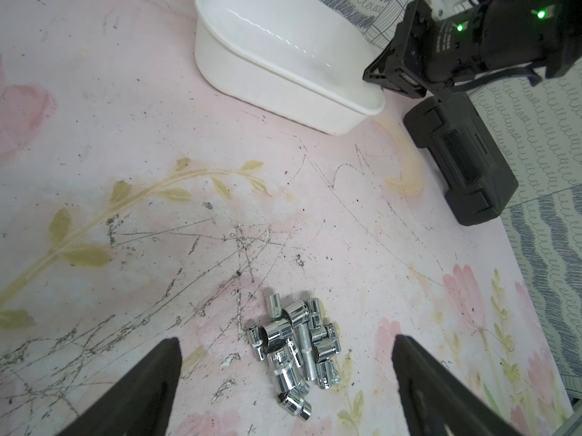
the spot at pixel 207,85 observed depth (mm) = 271
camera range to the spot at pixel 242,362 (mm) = 208
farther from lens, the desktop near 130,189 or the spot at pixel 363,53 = spot at pixel 363,53
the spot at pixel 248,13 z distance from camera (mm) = 318
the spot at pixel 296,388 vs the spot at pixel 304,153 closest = spot at pixel 296,388
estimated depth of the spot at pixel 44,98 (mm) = 190
